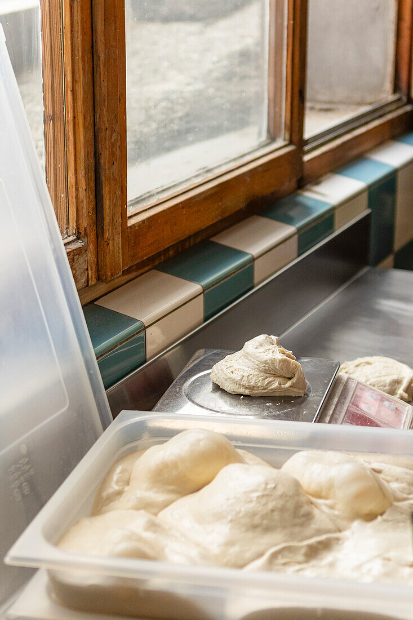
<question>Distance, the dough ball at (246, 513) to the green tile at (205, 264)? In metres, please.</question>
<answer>About 0.80 m.</answer>
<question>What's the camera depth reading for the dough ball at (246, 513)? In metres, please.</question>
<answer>About 1.07 m.</answer>
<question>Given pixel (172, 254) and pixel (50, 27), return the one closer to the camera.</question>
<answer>Pixel (50, 27).</answer>
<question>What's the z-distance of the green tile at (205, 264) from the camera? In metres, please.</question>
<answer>About 1.81 m.</answer>
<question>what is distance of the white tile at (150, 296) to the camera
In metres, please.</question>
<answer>About 1.67 m.</answer>
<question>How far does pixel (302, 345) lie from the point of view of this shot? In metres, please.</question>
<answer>About 1.94 m.</answer>
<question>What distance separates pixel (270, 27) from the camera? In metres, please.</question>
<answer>About 2.03 m.</answer>
